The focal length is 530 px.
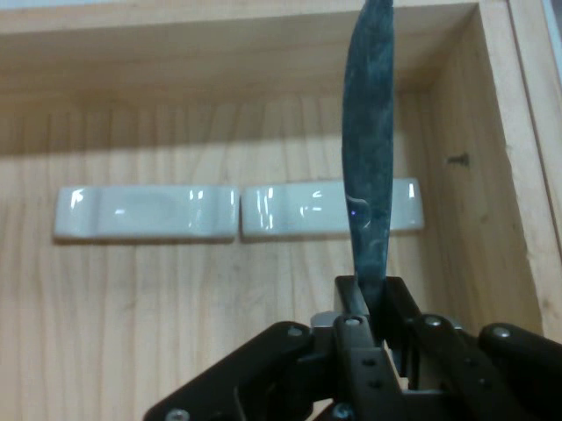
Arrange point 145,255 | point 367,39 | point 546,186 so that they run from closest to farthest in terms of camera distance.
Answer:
point 367,39 → point 546,186 → point 145,255

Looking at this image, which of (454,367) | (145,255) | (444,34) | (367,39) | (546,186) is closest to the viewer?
(454,367)

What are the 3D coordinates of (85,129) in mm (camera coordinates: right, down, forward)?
(-133, -55, 364)

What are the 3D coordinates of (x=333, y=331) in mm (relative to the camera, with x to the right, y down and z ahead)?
(13, 32, 138)

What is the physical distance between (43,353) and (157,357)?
68 mm

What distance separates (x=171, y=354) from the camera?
1.056ft

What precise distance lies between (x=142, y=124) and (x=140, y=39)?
3.13 inches

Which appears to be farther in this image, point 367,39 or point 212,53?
point 212,53

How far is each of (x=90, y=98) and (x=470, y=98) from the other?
0.781 ft

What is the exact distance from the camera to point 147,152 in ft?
1.179

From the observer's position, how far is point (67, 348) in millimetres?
323

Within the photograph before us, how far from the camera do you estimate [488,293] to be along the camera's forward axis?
291 mm

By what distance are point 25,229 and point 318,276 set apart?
19.0 cm

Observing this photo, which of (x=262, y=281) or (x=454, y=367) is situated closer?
(x=454, y=367)

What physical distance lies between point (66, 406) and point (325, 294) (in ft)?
0.546

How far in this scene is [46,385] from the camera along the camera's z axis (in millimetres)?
317

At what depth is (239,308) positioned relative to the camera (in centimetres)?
33.0

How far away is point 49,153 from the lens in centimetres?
35.9

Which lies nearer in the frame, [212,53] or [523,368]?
[523,368]

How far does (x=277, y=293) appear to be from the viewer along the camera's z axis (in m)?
0.332

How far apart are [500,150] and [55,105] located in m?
0.279

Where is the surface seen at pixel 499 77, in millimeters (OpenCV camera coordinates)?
(110, -67, 271)

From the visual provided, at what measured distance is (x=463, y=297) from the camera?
1.063ft
